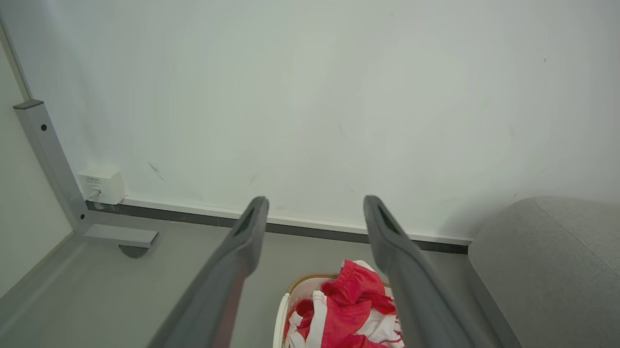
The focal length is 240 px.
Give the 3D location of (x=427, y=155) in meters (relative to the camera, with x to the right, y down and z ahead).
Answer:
(0.308, -0.076, 0.620)

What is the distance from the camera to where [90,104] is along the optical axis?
0.545 meters

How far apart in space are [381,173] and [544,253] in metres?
0.378

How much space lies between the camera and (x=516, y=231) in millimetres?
528

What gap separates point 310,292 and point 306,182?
0.954 feet

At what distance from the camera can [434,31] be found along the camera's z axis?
0.470m

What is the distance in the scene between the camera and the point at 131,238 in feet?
1.856

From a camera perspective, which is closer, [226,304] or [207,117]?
[226,304]

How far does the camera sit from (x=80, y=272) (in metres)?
0.548

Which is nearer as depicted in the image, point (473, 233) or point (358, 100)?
point (358, 100)

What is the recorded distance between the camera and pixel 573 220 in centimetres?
45.6

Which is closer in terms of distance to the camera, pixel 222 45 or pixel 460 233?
pixel 222 45

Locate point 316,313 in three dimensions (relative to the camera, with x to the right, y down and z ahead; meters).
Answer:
(0.010, 0.224, 0.406)

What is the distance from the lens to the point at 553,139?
23.24 inches

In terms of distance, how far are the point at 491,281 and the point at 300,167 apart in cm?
55.4

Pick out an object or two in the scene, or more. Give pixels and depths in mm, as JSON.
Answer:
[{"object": "seat", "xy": [547, 261], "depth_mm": 449}]

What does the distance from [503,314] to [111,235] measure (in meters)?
0.942

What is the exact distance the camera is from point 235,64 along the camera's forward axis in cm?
50.4
